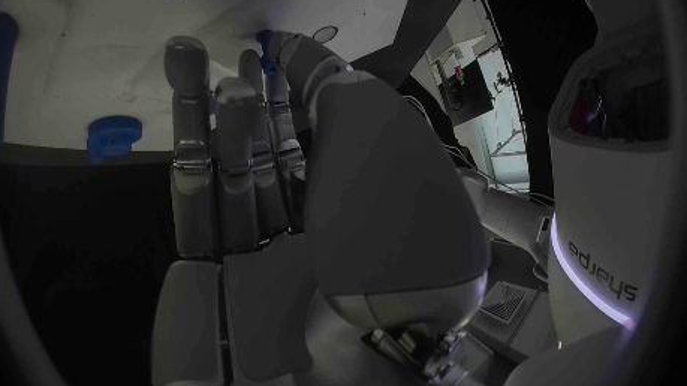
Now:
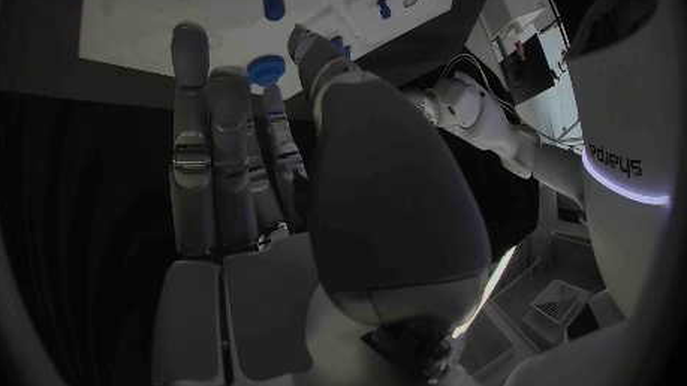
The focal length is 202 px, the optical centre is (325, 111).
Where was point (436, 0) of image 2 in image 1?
[370, 32]
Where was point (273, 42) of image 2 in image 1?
[101, 107]
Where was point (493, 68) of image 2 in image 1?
[432, 90]
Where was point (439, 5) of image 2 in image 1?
[375, 38]
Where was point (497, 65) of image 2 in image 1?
[436, 87]
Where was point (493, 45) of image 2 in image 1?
[432, 69]
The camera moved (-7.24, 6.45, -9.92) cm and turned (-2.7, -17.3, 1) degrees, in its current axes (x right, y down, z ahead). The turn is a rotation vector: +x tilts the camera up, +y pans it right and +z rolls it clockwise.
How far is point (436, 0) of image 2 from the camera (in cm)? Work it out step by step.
Match in image 1: (370, 32)
Lens distortion: too large to triangulate
Depth by eye ≈ 27.0 cm
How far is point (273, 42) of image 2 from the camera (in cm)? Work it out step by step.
Match in image 1: (101, 107)
Lens distortion: too large to triangulate
Depth by eye ≈ 24.6 cm
